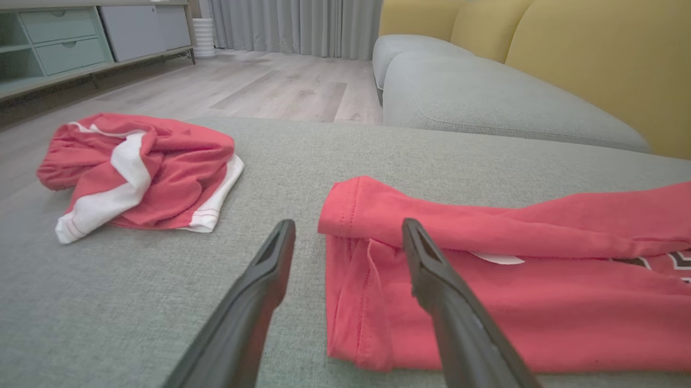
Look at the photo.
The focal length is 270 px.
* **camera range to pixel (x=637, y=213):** 0.189 m.
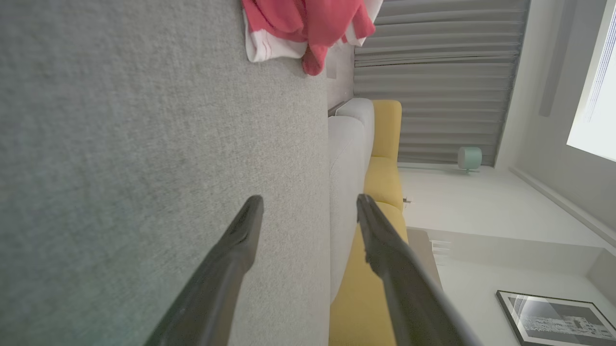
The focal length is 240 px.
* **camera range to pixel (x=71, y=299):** 0.072 m.
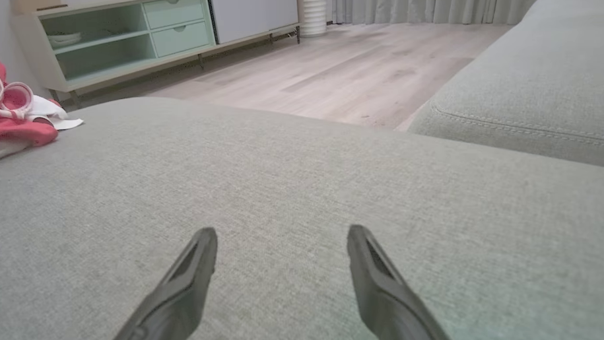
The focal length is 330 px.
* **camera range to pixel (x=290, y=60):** 2.368 m.
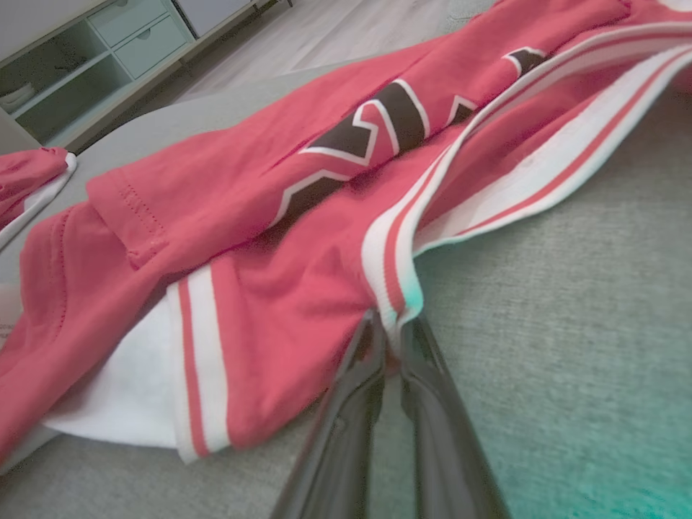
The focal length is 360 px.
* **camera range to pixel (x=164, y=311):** 0.123 m.
